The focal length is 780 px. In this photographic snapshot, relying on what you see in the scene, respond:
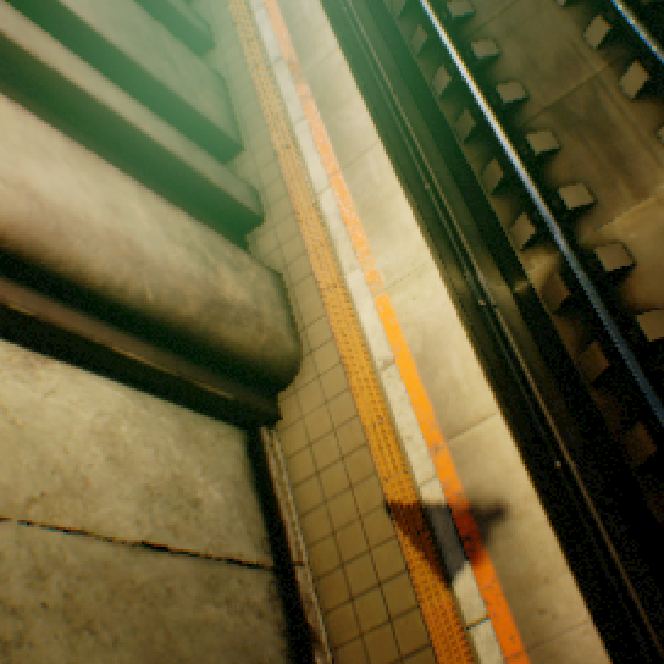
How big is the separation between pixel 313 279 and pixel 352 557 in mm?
3348

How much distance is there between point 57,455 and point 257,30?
26.3 ft

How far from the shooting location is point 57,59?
26.6ft

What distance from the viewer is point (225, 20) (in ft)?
41.7

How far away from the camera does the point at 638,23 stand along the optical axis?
29.6 feet

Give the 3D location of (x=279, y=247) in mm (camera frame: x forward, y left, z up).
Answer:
(10007, 619, 1078)

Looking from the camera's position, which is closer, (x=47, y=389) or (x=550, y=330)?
(x=47, y=389)

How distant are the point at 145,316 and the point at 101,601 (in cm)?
261

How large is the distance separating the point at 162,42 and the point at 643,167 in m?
6.55

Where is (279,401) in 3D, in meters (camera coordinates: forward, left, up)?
(9.06, 0.56, -0.79)

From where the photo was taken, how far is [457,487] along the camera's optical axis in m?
7.35

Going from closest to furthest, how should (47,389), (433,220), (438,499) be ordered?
(47,389)
(438,499)
(433,220)

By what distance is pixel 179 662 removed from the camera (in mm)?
6251

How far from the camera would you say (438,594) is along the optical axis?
7.06 metres

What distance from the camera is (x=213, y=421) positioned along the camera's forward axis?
27.6 ft

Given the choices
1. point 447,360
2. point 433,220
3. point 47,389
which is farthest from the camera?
point 433,220

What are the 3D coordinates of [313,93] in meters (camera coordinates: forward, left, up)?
(10.75, 0.20, 3.28)

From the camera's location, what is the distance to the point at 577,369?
328 inches

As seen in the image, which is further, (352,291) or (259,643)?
(352,291)

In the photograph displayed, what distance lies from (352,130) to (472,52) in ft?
7.56

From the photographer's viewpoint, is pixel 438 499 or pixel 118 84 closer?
pixel 438 499

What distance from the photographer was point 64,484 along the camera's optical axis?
6.36 m

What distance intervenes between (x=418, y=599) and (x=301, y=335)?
11.1 feet
